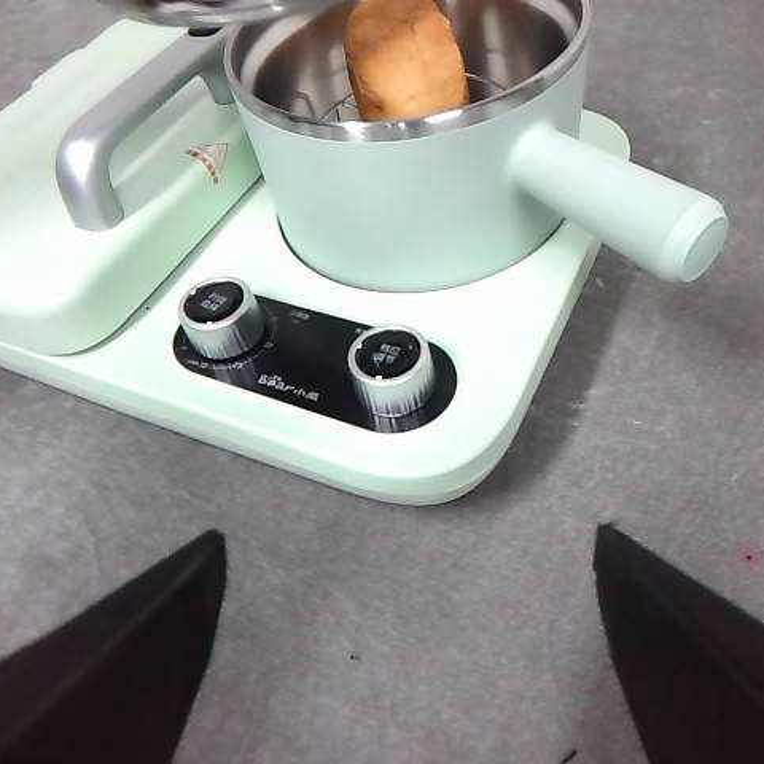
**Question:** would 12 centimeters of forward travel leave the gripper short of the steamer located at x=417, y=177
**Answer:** yes

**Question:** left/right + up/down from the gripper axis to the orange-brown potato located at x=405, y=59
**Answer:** left 0.1 centimeters and up 8.8 centimeters

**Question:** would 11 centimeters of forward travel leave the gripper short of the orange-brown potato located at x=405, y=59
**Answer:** yes

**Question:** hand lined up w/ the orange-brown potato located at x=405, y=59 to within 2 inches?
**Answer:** no

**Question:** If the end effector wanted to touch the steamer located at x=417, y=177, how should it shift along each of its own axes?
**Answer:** right 0.4 centimeters, up 4.4 centimeters and forward 18.7 centimeters

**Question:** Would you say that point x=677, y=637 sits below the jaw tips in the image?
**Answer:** yes

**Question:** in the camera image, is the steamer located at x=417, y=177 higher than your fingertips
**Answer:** yes

